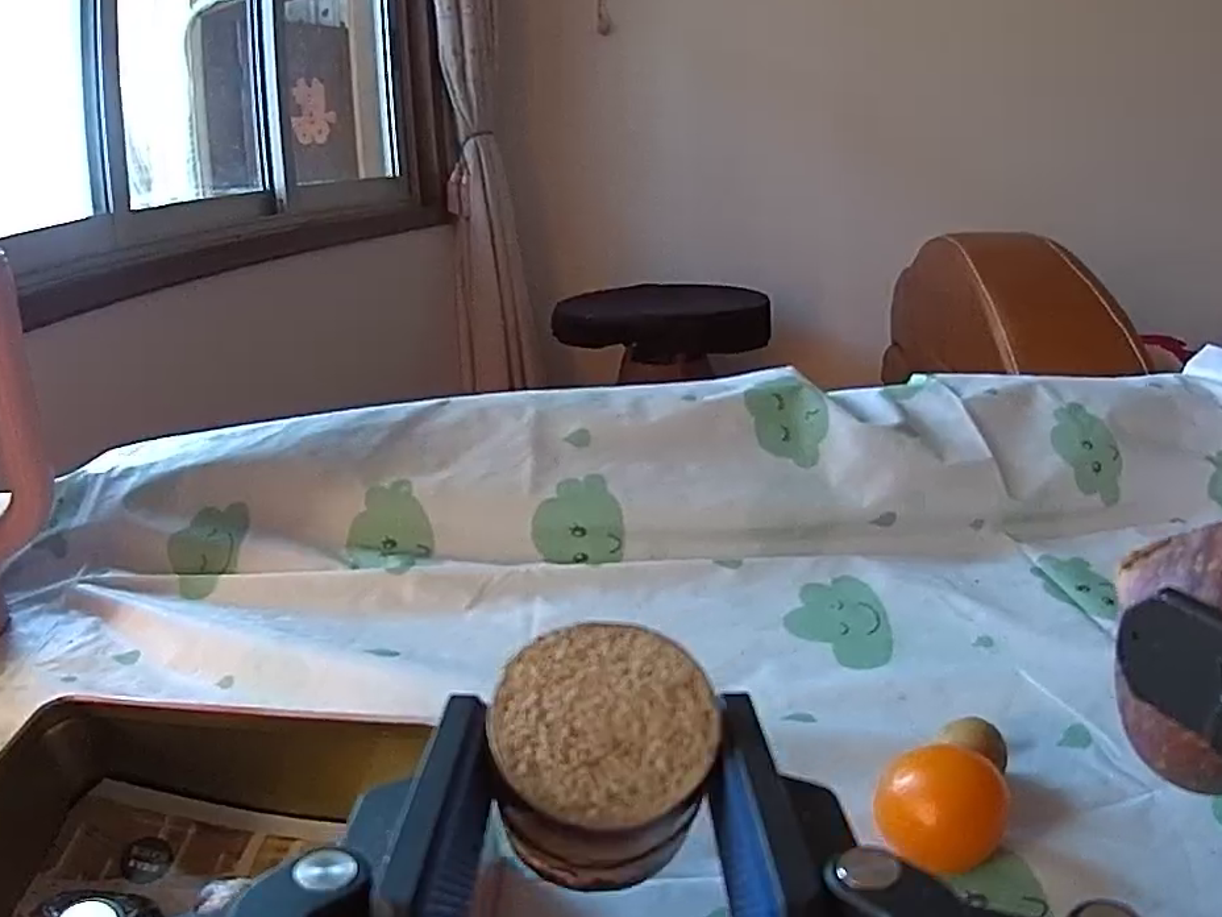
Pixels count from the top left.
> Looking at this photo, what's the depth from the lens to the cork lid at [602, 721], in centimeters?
about 10.5 cm
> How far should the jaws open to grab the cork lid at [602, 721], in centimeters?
about 3.1 cm
